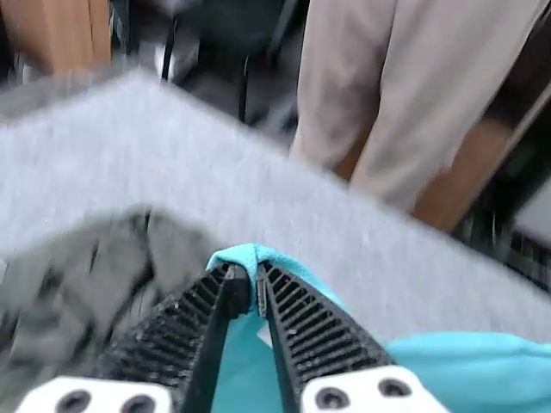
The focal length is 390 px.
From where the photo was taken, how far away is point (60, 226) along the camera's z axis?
1.366 feet

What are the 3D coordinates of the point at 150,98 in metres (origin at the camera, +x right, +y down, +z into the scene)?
(-0.191, -0.172, 0.655)

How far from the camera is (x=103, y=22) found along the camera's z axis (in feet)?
6.49

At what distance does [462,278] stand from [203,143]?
1.231 feet

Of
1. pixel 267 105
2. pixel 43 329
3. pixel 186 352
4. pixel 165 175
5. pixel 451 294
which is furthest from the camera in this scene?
pixel 267 105

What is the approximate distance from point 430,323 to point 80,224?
1.211ft

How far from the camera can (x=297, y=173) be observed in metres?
0.54

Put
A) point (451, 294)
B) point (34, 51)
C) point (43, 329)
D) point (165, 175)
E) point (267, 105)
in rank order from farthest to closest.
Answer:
point (267, 105) → point (34, 51) → point (165, 175) → point (451, 294) → point (43, 329)

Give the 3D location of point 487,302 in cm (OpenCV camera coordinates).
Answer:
(22.5, 10.1, 39.6)

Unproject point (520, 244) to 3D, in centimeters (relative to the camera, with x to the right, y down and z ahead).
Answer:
(99.1, 16.7, 152.3)

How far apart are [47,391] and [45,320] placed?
11.63 inches

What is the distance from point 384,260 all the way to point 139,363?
37.9cm

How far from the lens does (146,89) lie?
67.9 cm

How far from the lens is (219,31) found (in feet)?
6.04

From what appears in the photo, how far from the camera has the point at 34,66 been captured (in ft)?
6.35

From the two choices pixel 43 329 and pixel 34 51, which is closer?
pixel 43 329

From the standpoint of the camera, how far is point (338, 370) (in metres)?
0.08

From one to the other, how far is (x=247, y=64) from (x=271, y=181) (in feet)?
5.47

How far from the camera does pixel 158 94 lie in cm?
66.9

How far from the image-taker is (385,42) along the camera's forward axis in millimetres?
634

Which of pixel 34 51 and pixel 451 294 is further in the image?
pixel 34 51

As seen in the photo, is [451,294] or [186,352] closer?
[186,352]

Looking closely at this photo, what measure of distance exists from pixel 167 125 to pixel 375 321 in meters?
0.41
